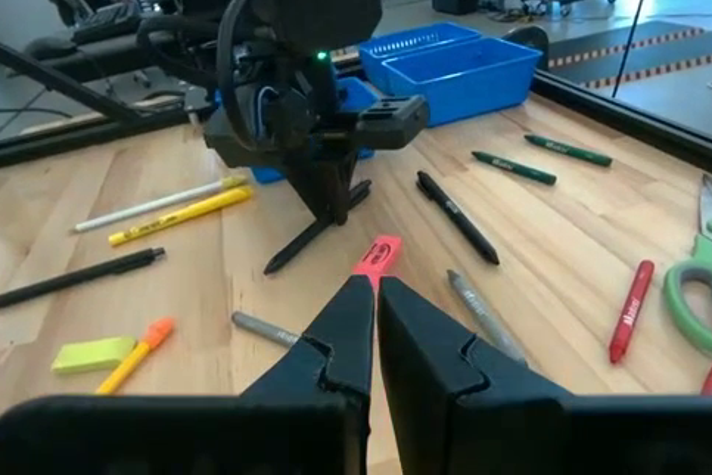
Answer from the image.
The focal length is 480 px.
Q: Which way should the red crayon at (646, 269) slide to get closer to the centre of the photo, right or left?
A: left
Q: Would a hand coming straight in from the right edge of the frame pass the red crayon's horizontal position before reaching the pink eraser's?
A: yes
